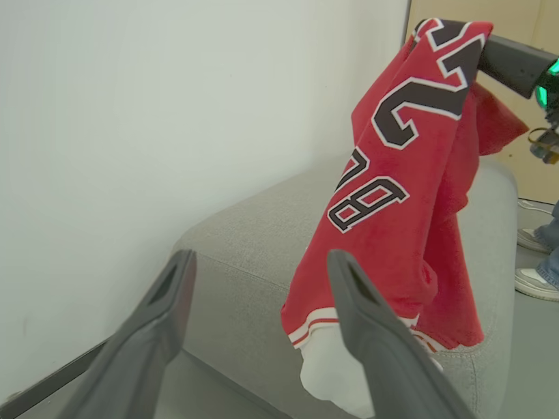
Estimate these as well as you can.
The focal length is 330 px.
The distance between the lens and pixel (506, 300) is 19.9 inches.
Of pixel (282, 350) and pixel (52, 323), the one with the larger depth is pixel (52, 323).
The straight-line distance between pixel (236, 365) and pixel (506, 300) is 17.7 inches.
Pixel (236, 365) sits 22.2 inches from the camera.
